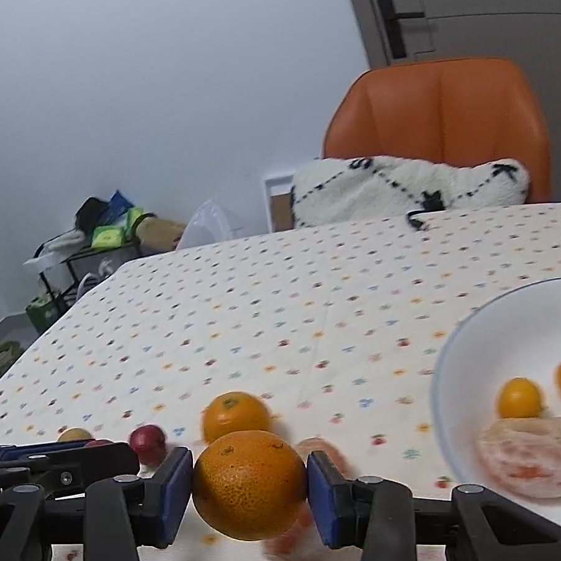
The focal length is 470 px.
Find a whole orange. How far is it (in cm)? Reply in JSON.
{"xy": [251, 479], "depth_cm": 11.8}
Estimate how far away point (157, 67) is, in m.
1.559
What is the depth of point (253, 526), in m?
0.117
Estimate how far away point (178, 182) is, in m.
1.838
